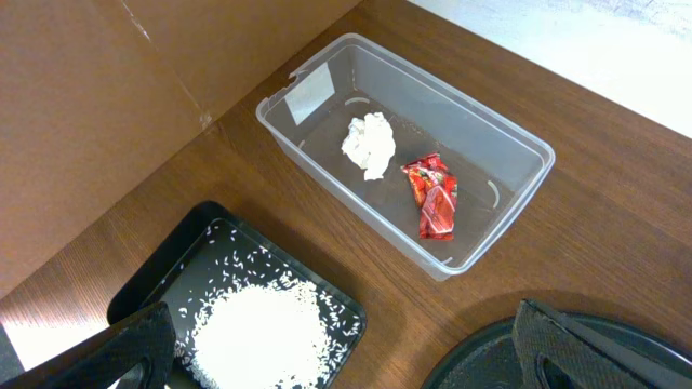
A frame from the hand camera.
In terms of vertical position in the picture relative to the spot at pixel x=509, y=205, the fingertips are further down.
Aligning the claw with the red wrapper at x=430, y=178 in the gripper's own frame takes 10.4cm to the right and 10.4cm down.
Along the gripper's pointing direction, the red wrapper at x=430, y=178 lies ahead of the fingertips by 33.6cm.
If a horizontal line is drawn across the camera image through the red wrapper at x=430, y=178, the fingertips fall below it.
